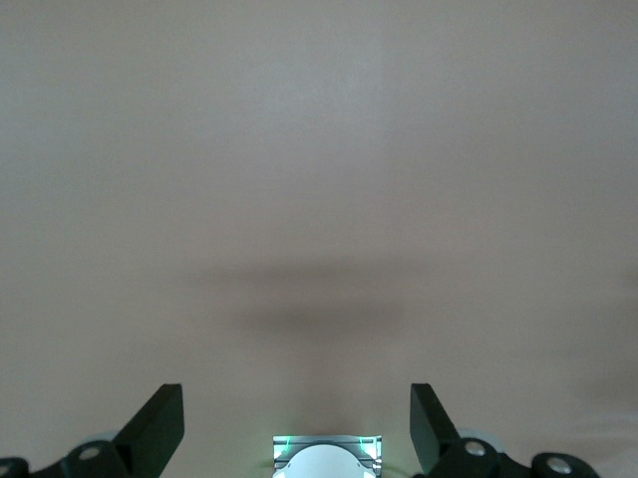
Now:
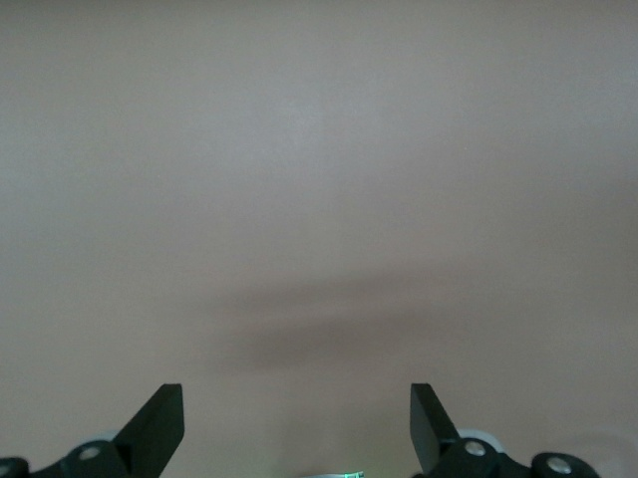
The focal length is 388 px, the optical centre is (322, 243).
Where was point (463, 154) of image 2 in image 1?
[530, 113]
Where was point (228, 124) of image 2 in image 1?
[280, 56]
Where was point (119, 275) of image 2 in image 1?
[149, 211]
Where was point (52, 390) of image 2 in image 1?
[72, 325]
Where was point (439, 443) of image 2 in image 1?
on the gripper
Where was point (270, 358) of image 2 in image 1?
[300, 313]
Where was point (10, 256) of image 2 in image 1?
[36, 180]
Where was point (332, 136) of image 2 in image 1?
[391, 80]
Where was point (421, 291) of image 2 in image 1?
[466, 256]
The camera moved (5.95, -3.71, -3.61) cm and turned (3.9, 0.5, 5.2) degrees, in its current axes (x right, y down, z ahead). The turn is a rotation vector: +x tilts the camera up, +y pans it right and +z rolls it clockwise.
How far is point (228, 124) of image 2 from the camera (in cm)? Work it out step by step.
Match in image 1: (280, 56)
Lens distortion: small
Without the rotation = (280, 56) rotated by (-3.9, -0.5, -5.2) degrees = (263, 92)
Parallax in x = 263 − 228 = 35 px
Pixels from centre = 263 − 322 = -59 px
Depth = (focal length × move right − pixels from centre × move ahead) / parallax = (388 × 5.95 − (-59) × (-3.61)) / 35 = (2308.6 − 212.99) / 35 = 2095.61 / 35 = 59.9 cm
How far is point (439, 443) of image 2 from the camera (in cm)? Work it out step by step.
Match in image 1: it moves with the camera, so can't triangulate
Depth by eye ≈ 11.4 cm
